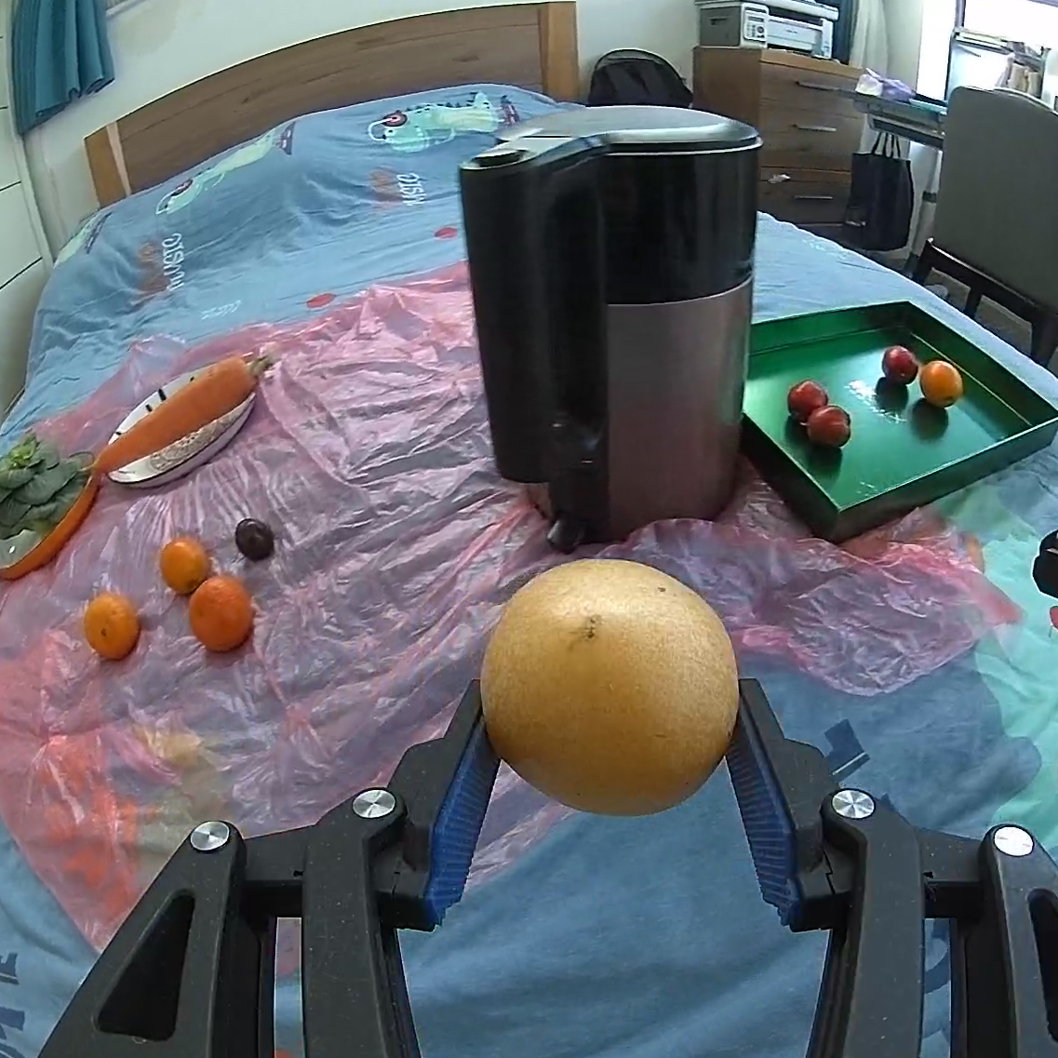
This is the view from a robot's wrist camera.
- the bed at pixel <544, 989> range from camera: 180 mm
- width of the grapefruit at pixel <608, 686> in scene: 47 mm
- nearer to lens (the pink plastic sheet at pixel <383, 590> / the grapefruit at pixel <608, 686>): The grapefruit
